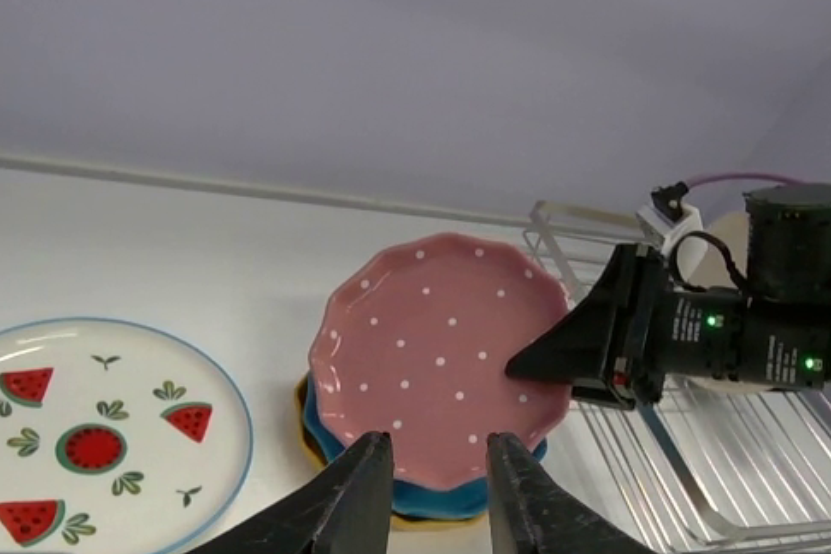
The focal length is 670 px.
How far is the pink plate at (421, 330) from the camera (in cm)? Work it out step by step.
Physical size ≈ 19.1 cm
Edges: (436, 236), (441, 489)
Size in pixels = √((441 − 436)² + (489 − 236)²) = 253 px
Depth = focal length × physical size / size in pixels = 670 × 19.1 / 253 = 50.6 cm
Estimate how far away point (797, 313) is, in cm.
38.2
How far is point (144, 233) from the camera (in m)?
0.61
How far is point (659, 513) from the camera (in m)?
0.62
